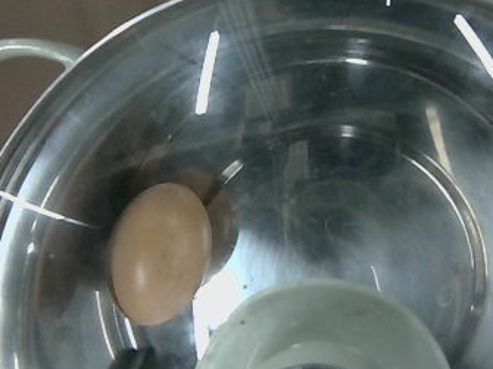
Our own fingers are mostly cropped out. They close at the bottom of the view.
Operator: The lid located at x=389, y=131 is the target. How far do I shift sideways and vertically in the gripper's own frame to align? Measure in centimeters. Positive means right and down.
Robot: [2.3, -3.8]
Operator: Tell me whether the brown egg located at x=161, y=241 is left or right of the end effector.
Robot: left
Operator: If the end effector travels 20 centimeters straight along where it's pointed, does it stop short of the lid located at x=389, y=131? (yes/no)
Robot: No
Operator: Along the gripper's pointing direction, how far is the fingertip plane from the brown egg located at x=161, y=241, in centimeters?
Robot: 11.6
